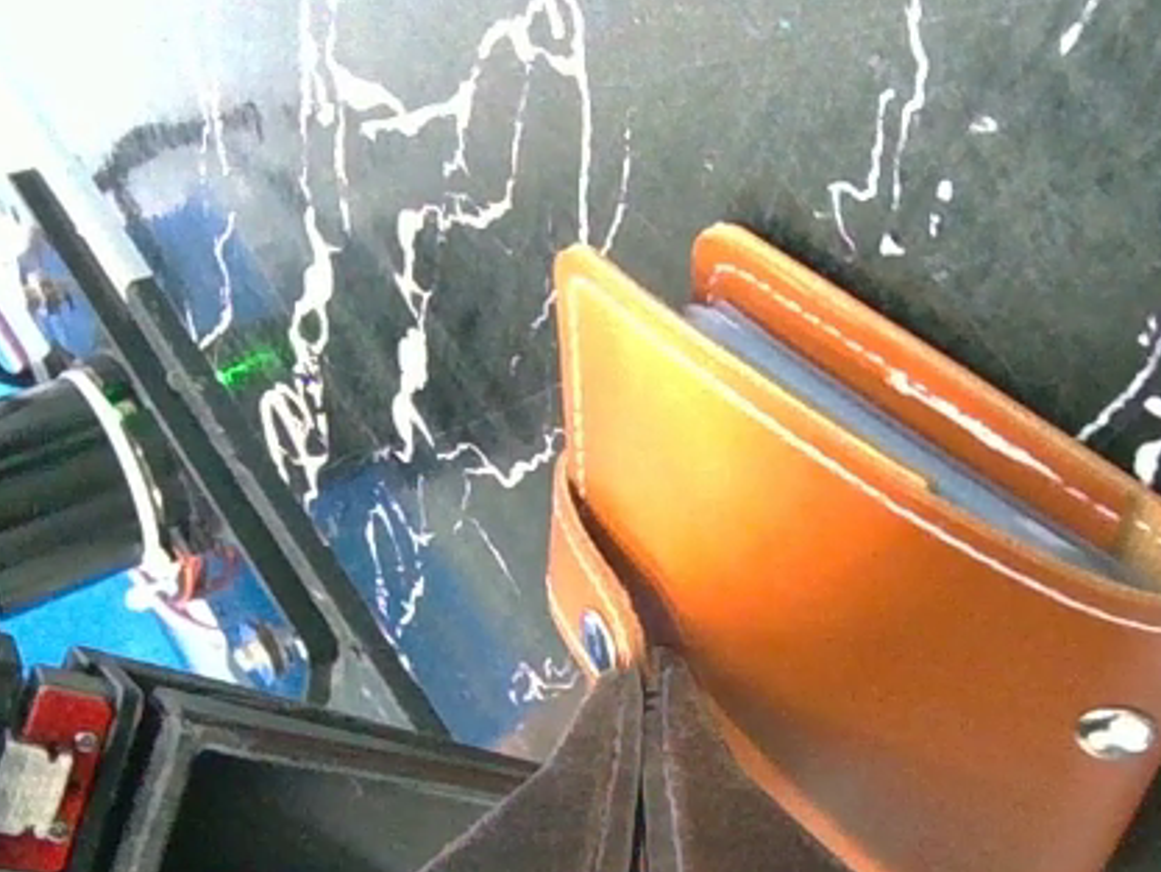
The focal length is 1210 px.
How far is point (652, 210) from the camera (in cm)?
14.8
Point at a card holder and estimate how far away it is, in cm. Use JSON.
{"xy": [956, 678], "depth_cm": 11.3}
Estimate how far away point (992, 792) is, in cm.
11.8
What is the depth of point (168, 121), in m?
0.27
